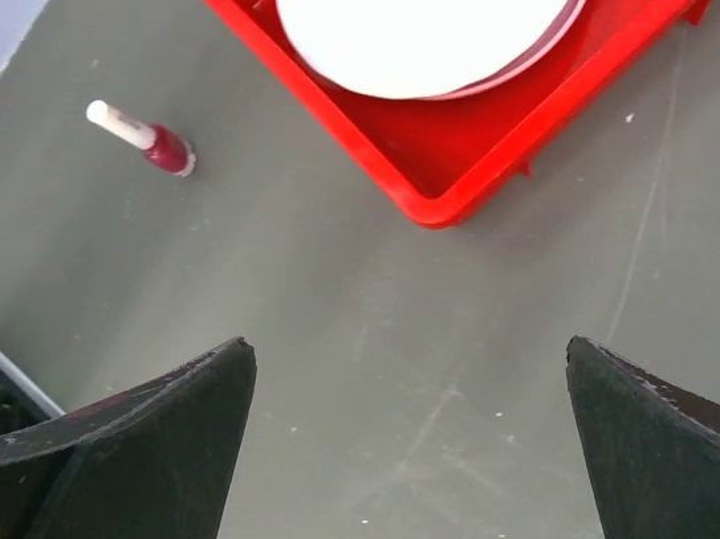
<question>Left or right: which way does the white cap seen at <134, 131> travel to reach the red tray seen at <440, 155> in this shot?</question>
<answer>right</answer>
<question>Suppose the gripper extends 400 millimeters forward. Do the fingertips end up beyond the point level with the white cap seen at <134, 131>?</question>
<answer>yep</answer>
